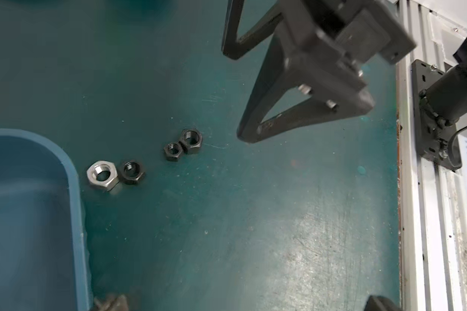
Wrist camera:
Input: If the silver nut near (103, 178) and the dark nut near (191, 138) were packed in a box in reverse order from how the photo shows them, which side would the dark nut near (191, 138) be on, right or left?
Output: Left
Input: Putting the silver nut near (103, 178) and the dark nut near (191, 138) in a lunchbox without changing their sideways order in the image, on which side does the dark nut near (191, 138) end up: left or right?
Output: Right
